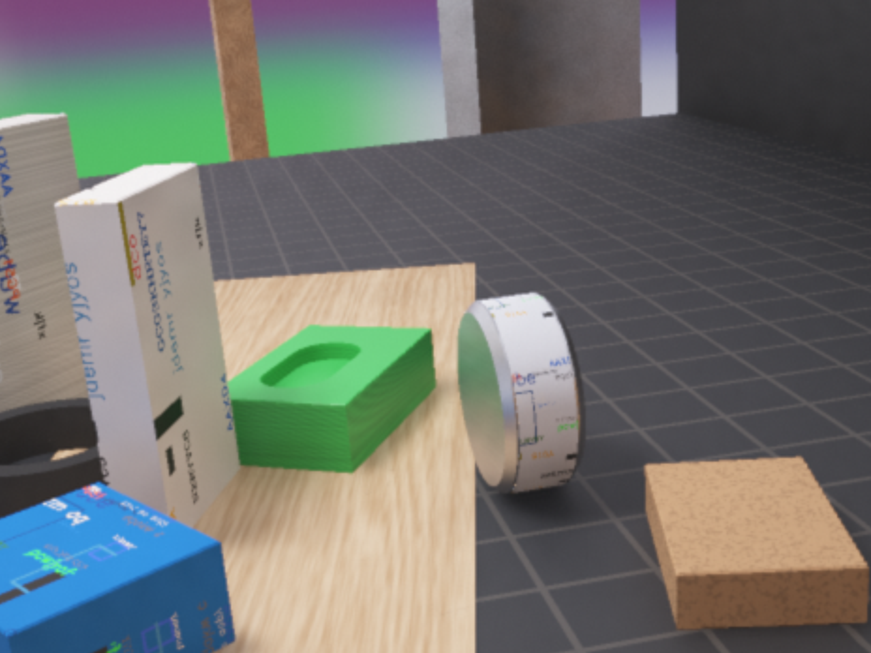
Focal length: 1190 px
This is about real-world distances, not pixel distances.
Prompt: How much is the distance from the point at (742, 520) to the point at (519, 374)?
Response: Around 10.5 cm.

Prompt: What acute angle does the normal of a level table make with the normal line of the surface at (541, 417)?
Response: Around 85 deg.

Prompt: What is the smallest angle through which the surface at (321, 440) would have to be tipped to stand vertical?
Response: Around 0 deg.

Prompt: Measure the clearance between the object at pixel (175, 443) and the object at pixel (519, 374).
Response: Around 10.9 cm.

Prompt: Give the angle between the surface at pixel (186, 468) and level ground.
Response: Around 90 deg.

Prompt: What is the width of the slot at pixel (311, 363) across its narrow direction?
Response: Around 3.7 cm.

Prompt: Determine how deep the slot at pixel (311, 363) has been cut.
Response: Around 1.0 cm.

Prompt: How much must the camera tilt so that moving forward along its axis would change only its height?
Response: Around 73 deg.

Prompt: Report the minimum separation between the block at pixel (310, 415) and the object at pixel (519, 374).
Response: Around 4.7 cm.

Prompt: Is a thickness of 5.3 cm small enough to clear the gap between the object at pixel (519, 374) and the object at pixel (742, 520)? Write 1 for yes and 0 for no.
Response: 0

